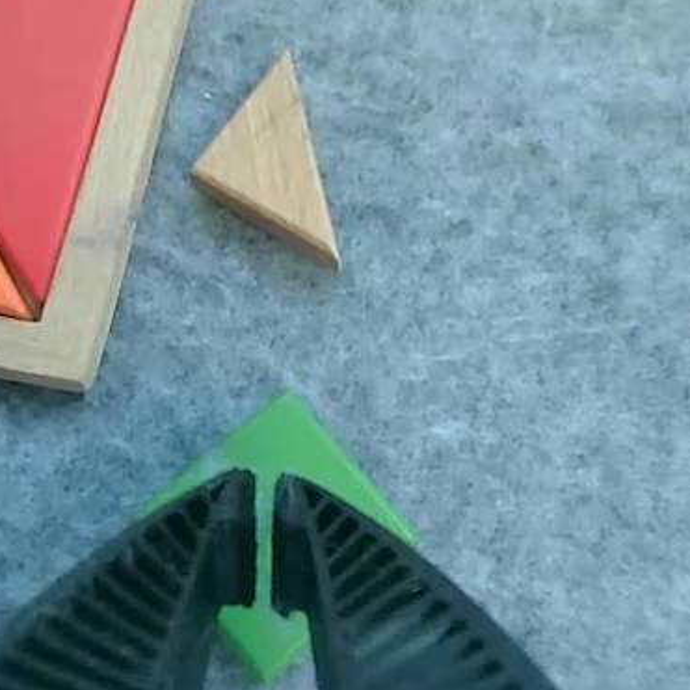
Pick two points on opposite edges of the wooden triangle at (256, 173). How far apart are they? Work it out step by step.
Physical span ≈ 2.3 cm
Edges: (200, 187), (314, 159)
Apparent span = √((314 - 200)² + (187 - 159)²) = 117 px
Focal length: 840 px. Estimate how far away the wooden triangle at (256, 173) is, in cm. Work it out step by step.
Distance from the camera = focal length × physical span / apparent span = 840 × 2.3 / 117 = 16.5 cm
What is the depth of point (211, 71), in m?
0.177
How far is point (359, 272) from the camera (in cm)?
16.5
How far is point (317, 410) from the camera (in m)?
0.156
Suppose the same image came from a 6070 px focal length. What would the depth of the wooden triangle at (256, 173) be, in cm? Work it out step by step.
Distance from the camera = focal length × physical span / apparent span = 6070 × 2.3 / 117 = 119.3 cm
